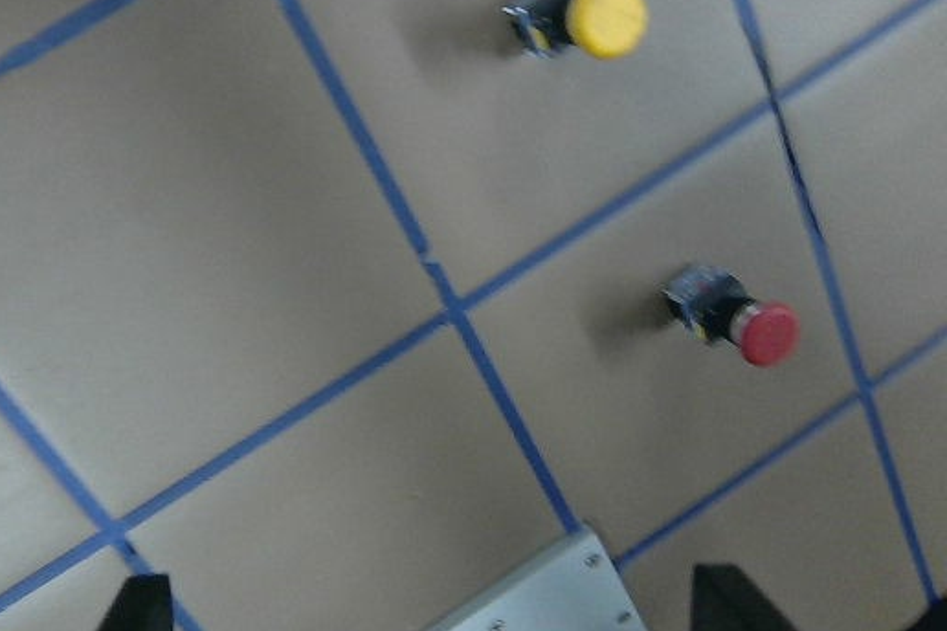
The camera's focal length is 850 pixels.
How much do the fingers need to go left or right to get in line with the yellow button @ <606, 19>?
It's 101mm right.
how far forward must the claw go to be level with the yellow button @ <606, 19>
Close to 258mm.
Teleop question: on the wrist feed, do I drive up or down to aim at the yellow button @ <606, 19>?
The answer is up.
